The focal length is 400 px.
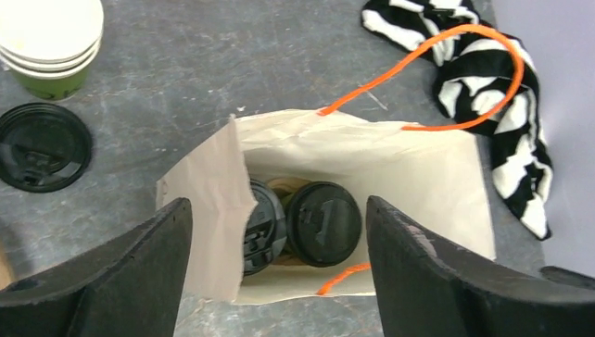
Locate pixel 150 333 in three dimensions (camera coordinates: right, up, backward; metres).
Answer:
(-0.037, -0.042, -0.101)

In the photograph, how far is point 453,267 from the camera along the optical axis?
0.280ft

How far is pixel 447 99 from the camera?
2.308ft

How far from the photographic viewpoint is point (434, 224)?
35.7 cm

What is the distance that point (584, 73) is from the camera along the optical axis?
762 millimetres

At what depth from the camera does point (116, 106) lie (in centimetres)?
45.8

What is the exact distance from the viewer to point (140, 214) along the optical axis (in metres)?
0.449

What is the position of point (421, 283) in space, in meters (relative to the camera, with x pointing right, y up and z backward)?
(0.028, -0.026, -0.093)

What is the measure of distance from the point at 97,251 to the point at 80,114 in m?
0.404

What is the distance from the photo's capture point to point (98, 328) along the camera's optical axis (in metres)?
0.073

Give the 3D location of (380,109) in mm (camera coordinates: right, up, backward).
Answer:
(134, 96, -654)

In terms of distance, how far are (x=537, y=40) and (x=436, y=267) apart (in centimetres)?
93.0

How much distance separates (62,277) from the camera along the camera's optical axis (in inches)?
3.06

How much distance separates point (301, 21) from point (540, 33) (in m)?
0.542

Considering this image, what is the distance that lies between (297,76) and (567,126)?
1.851ft

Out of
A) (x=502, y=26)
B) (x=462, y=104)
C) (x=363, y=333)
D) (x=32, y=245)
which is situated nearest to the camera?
(x=32, y=245)

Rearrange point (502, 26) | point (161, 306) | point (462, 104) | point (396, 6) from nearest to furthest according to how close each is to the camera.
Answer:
1. point (161, 306)
2. point (396, 6)
3. point (462, 104)
4. point (502, 26)

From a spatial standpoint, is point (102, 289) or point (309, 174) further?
point (309, 174)

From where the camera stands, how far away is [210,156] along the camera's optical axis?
0.881ft

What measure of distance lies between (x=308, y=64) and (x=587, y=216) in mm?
602

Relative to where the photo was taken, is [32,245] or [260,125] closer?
[260,125]

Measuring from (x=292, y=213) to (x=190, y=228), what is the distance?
10.22 inches
